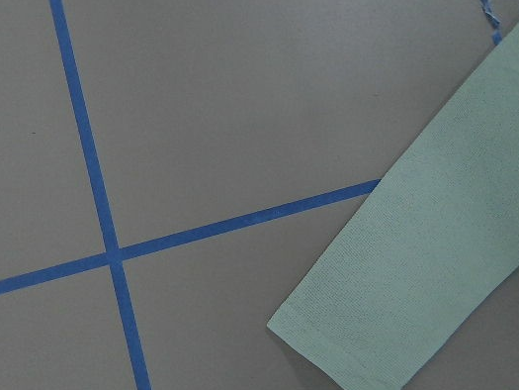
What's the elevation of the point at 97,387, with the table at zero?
0.0 cm.

